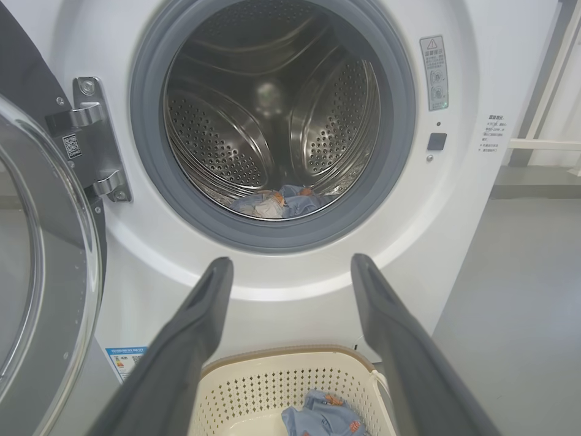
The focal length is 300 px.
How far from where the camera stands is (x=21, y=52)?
225 millimetres

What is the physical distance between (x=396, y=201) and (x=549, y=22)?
257 mm

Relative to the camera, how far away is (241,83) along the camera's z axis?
1.855 ft

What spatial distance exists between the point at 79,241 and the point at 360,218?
0.33 meters

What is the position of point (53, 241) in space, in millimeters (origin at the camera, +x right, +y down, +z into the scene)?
(-187, 19, 237)

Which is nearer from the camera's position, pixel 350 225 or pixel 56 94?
pixel 56 94

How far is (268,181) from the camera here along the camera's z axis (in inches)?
25.12

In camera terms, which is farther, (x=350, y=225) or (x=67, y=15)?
(x=350, y=225)

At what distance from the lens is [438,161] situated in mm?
389

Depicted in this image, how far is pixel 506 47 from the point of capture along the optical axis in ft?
1.00

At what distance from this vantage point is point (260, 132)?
2.025 feet

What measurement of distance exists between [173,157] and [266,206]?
202 mm

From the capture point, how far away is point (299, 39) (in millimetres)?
515

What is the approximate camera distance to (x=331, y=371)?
1.637ft

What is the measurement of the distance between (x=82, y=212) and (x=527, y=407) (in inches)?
29.71

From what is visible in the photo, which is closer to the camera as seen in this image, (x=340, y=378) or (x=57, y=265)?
(x=57, y=265)

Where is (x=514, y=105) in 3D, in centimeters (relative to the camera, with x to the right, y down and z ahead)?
(26.8, -13.4, 34.1)

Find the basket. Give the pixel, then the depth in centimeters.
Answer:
(251, 390), 50.2 centimeters
